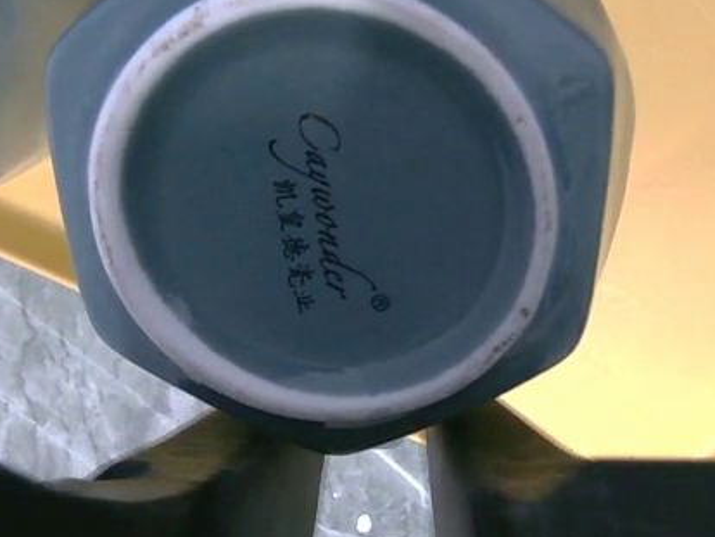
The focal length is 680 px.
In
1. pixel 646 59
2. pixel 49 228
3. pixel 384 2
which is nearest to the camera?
pixel 384 2

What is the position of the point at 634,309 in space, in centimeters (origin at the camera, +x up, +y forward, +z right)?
(-1.2, 18.8, 7.9)

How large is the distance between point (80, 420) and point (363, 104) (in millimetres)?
194

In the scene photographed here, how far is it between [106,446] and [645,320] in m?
0.177

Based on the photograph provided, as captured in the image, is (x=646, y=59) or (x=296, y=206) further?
(x=646, y=59)

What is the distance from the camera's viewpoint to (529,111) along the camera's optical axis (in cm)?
6.9

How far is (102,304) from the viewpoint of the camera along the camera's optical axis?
7.8cm

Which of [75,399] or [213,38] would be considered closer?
[213,38]

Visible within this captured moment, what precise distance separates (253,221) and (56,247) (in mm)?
144

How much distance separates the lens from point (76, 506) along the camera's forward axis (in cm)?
4.3

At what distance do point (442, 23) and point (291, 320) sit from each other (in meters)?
0.036

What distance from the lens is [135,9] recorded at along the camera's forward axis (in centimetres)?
6.8

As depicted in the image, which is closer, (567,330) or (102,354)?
(567,330)

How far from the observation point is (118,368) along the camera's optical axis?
0.218 m

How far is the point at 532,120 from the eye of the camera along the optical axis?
0.069 m

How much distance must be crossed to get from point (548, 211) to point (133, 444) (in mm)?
194

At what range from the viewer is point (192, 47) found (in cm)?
6.9

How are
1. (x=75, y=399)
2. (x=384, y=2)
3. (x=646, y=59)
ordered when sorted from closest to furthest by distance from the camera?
(x=384, y=2)
(x=646, y=59)
(x=75, y=399)

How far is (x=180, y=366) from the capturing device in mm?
79

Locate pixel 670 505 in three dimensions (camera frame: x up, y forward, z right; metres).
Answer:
(-0.012, 0.032, 0.015)

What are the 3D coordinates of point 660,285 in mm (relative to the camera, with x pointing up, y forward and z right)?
(-5, 184, 84)

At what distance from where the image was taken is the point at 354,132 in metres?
0.071
